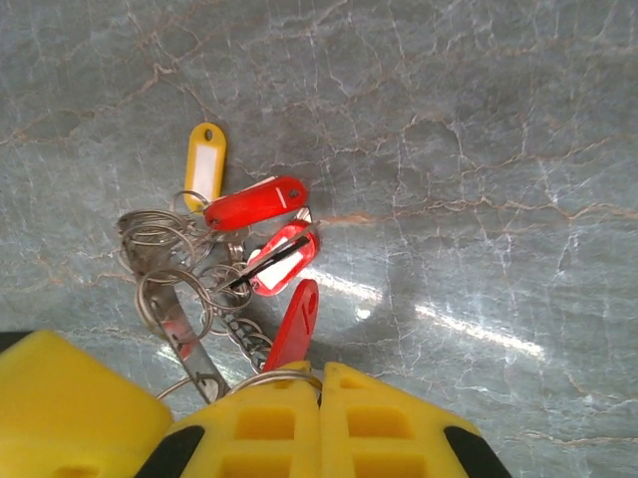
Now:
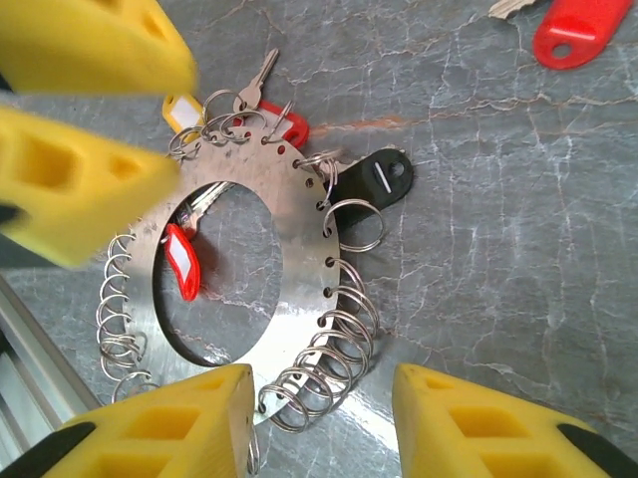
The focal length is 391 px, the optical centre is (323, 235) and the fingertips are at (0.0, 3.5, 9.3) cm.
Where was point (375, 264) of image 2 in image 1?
[377, 331]
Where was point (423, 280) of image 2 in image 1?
[416, 339]
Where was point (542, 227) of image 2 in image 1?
[496, 301]
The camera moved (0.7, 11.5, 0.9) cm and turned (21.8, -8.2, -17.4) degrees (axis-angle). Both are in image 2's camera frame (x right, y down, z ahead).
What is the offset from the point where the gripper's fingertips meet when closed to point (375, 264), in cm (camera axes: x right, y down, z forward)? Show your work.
In image 1: (377, 331)
Lens distortion: small
Without the rotation = (377, 331) rotated by (-21.8, 8.2, 17.4) degrees = (387, 544)
Disparity in y = 544 - 264 = 280 px
Pixels from centre = 544 - 235 = 309 px
Depth = (focal length · move down - pixels from centre · move ahead) / disparity = (391 · 11.5 - 309 · 0.9) / 280 = (4496.5 - 278.1) / 280 = 4218.4 / 280 = 15.1 cm
Right of the camera = (x - centre x) · depth / focal length = (375 - 323) · 15.1 / 391 = 2.0 cm
Down from the camera = (y - centre y) · depth / focal length = (264 - 235) · 15.1 / 391 = 1.1 cm
From the fingertips = (right, down, depth) - fingertips = (2.0, 1.1, 15.1) - (0.0, 3.5, 9.3) = (2.0, -2.4, 5.8) cm
Would the fingertips close on that exact spot? no
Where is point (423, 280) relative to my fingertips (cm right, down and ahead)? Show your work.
In image 1: (416, 339)
Lens distortion: small
Without the rotation = (416, 339) rotated by (-21.8, 8.2, 17.4) degrees = (433, 577)
Disparity in y = 577 - 280 = 297 px
Pixels from centre = 577 - 235 = 342 px
Depth = (focal length · move down - pixels from centre · move ahead) / disparity = (391 · 11.5 - 342 · 0.9) / 297 = (4496.5 - 307.8) / 297 = 4188.7 / 297 = 14.1 cm
Right of the camera = (x - centre x) · depth / focal length = (423 - 323) · 14.1 / 391 = 3.6 cm
Down from the camera = (y - centre y) · depth / focal length = (280 - 235) · 14.1 / 391 = 1.6 cm
From the fingertips = (right, down, depth) - fingertips = (3.6, 1.6, 14.1) - (0.0, 3.5, 9.3) = (3.6, -1.9, 4.8) cm
Would the fingertips close on that exact spot? no
